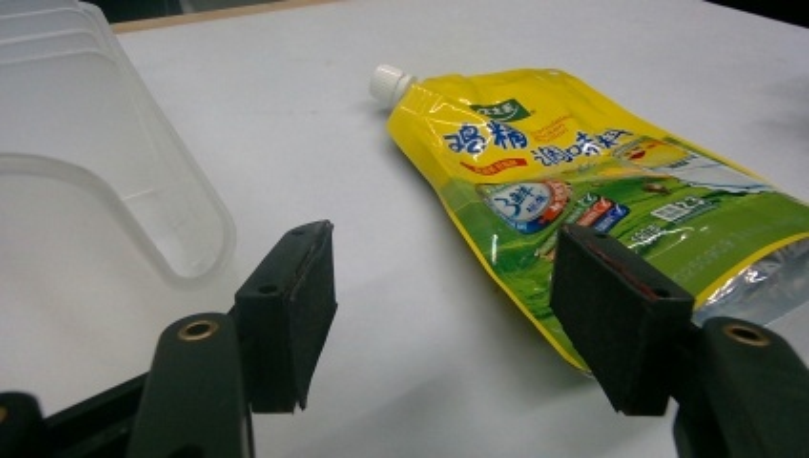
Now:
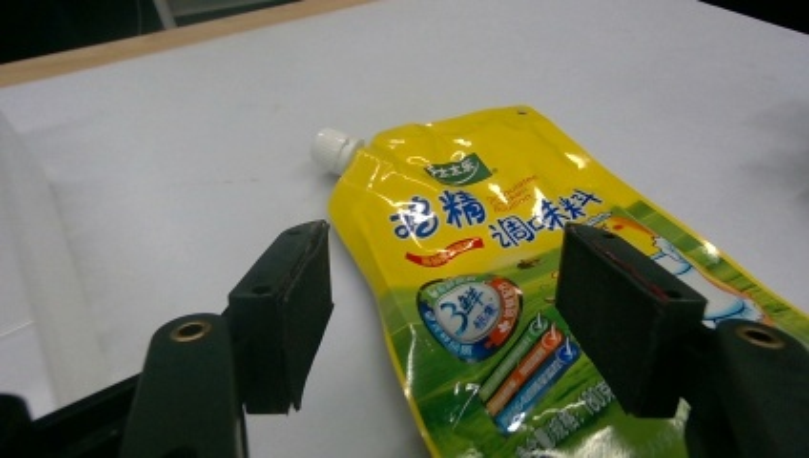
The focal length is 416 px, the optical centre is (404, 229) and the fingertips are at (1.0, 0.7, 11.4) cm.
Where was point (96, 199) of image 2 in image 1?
[173, 120]
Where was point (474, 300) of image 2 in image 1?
[525, 194]
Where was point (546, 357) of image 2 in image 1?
[600, 216]
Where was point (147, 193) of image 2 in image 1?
[219, 118]
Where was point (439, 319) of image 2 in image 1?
[496, 205]
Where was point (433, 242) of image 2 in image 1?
[483, 158]
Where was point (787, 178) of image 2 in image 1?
[799, 131]
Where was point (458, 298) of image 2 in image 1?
[510, 195]
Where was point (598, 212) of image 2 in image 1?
[630, 140]
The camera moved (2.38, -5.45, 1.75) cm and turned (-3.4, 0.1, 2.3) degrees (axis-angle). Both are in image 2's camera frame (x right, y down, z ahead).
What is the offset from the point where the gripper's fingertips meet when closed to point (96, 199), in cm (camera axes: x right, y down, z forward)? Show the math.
In image 1: (173, 120)
Lens distortion: small
Corrected for the turn = (173, 120) rotated by (3.4, -0.1, -2.3) degrees = (163, 103)
Disparity in y = 103 - 199 = -96 px
Pixels from centre = 103 - 229 = -126 px
Depth = (focal length × move down - pixels from centre × move ahead) / disparity = (416 × (-5.45) - (-126) × 1.75) / (-96) = (-2267.2 - (-220.5)) / (-96) = -2046.7 / (-96) = 21.3 cm
Right of the camera ≈ -16.0 cm
Down from the camera ≈ -1.6 cm
Offset = (right, down, depth) - fingertips = (-16.0, -1.6, 21.3) - (1.0, 0.7, 11.4) = (-17.0, -2.3, 9.9) cm
Would closing now pinch that exact spot? no
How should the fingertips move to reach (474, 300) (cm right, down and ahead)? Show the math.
In image 1: (525, 194)
Lens distortion: small
Corrected for the turn = (525, 194) rotated by (3.4, -0.1, -2.3) degrees = (523, 164)
Disparity in y = 164 - 300 = -136 px
Pixels from centre = 164 - 229 = -65 px
Depth = (focal length × move down - pixels from centre × move ahead) / disparity = (416 × (-5.45) - (-65) × 1.75) / (-136) = (-2267.2 - (-113.75)) / (-136) = -2153.45 / (-136) = 15.8 cm
Right of the camera = (x - centre x) × depth / focal length = (474 - 404) × 15.8 / 416 = 2.7 cm
Down from the camera = (y - centre y) × depth / focal length = (300 - 229) × 15.8 / 416 = 2.7 cm
Offset = (right, down, depth) - fingertips = (2.7, 2.7, 15.8) - (1.0, 0.7, 11.4) = (1.7, 2.0, 4.4) cm
Would closing now pinch that exact spot? no
